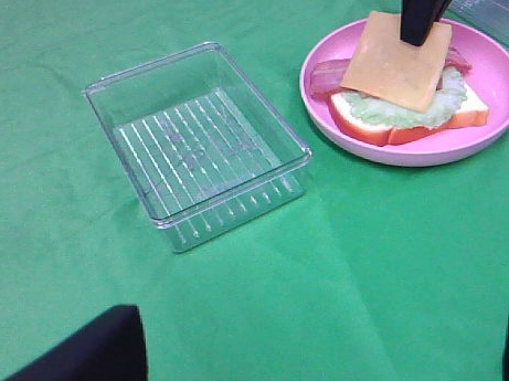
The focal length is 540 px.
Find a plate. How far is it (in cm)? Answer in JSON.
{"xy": [496, 77], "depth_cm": 54.0}
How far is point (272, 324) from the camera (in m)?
0.391
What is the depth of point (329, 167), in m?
0.489
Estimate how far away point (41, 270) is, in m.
0.427
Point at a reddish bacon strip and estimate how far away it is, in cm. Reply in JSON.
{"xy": [327, 74], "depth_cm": 53.3}
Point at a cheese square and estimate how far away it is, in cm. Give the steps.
Position in the image: (395, 71)
Opposite edges: (358, 44), (441, 70)
Apparent size = sqrt((441 - 358)^2 + (70 - 44)^2) = 87 px
Physical size ≈ 8.4 cm
Distance = focal length * physical size / apparent size = 540 * 8.4 / 87 = 52.1 cm
